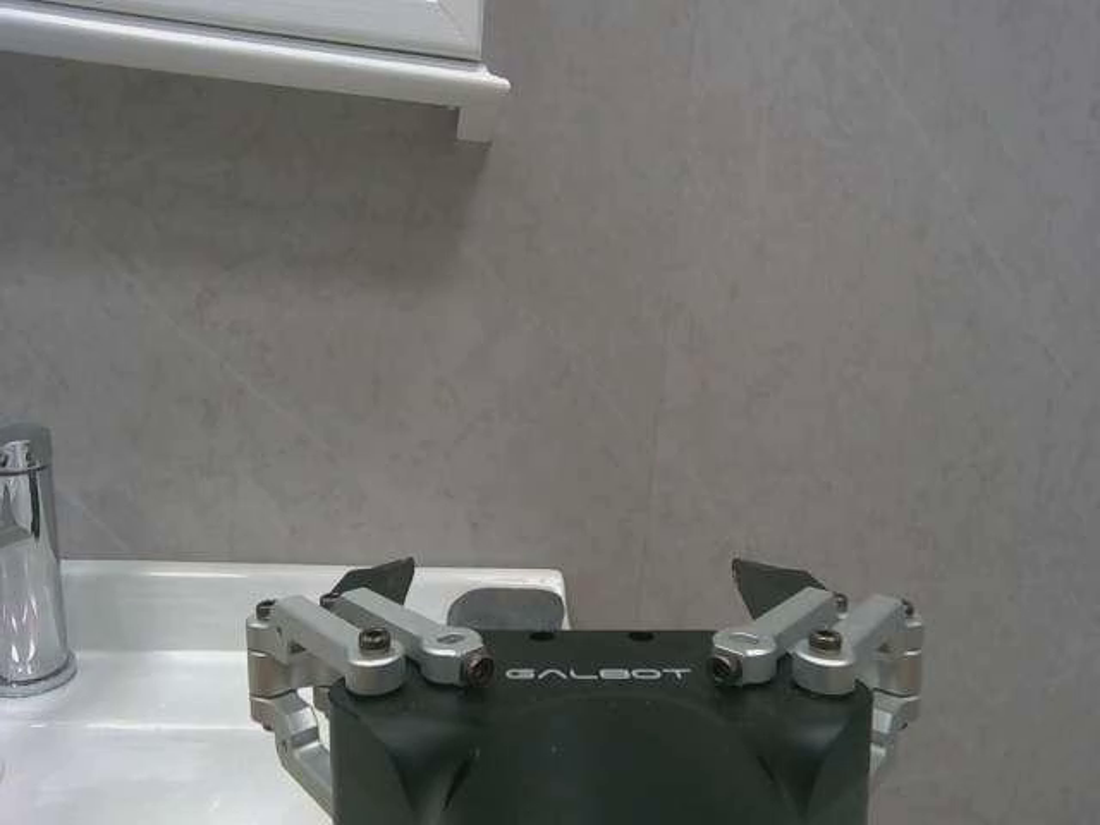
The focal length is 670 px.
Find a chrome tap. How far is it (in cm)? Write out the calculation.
Pixel: (36, 657)
Edges: (37, 427), (37, 693)
Size in the image = 693 - 427 = 266 px
Real size: about 19.2 cm
Depth = focal length * real size / size in the image = 670 * 19.2 / 266 = 48.4 cm
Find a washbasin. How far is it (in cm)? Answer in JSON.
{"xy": [150, 738], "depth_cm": 44.9}
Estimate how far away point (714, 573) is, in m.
0.629
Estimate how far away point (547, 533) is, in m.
0.602
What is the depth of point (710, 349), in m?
0.591
